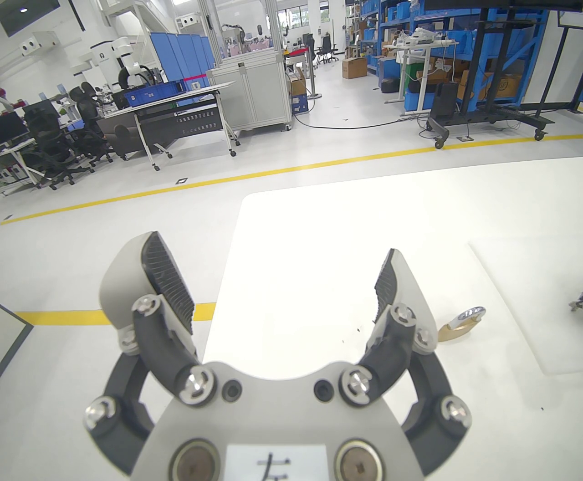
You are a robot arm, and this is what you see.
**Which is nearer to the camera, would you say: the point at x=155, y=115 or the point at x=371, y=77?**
the point at x=155, y=115

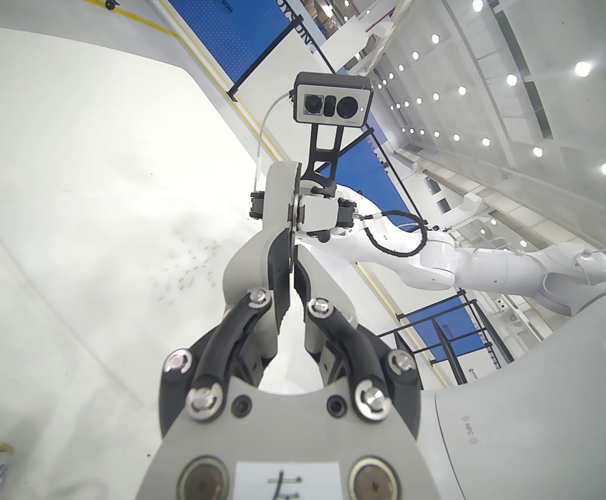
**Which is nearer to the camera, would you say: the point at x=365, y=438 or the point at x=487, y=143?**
the point at x=365, y=438

